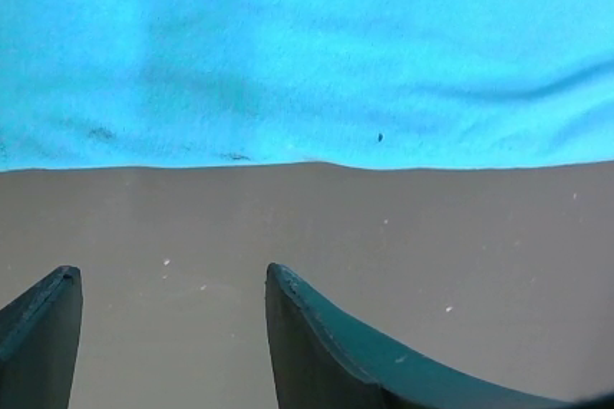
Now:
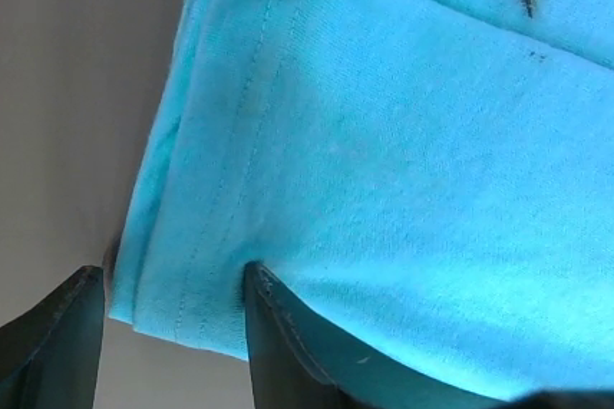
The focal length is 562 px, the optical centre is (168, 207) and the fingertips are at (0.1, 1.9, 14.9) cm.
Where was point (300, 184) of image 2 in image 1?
[25, 11]
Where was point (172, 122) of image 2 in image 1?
out of view
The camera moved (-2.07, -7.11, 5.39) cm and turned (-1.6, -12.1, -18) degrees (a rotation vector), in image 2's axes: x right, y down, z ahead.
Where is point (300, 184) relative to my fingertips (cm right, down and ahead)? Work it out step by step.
In image 1: (25, 11)
Lens distortion: small
With the camera's turn undone = (25, 11) rotated by (1.6, 12.1, 18) degrees = (213, -19)
Parallax in y = -19 − 184 = -203 px
Pixels from centre = -19 − 207 = -226 px
Depth = (focal length × move down − pixels from centre × move ahead) / parallax = (562 × (-7.11) − (-226) × 5.39) / (-203) = (-3995.82 − (-1218.14)) / (-203) = -2777.68 / (-203) = 13.7 cm
Right of the camera = (x − centre x) × depth / focal length = (300 − 168) × 13.7 / 562 = 3.2 cm
Down from the camera = (y − centre y) × depth / focal length = (184 − 207) × 13.7 / 562 = -0.6 cm
Offset = (right, down, depth) − fingertips = (3.2, -0.6, 13.7) − (0.1, 1.9, 14.9) = (3.1, -2.5, -1.2) cm
Between the fingers? no
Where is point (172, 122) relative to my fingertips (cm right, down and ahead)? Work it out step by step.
In image 1: out of view, so can't triangulate
Estimated depth ≈ 13.1 cm
Right of the camera = (x − centre x) × depth / focal length = (172 − 168) × 13.1 / 562 = 0.1 cm
Down from the camera = (y − centre y) × depth / focal length = (122 − 207) × 13.1 / 562 = -2.0 cm
Offset = (right, down, depth) − fingertips = (0.1, -2.0, 13.1) − (0.1, 1.9, 14.9) = (0.0, -3.9, -1.8) cm
Between the fingers? no
